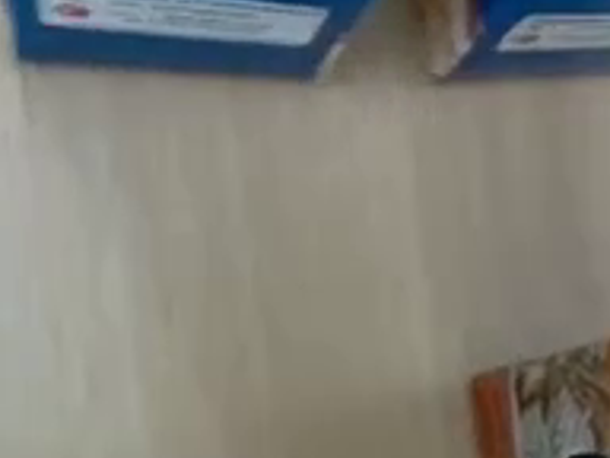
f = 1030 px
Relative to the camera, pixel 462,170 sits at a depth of 164 millimeters.
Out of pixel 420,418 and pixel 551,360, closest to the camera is pixel 551,360.
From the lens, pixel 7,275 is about 149 millimeters away.
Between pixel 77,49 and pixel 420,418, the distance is 69 millimeters.
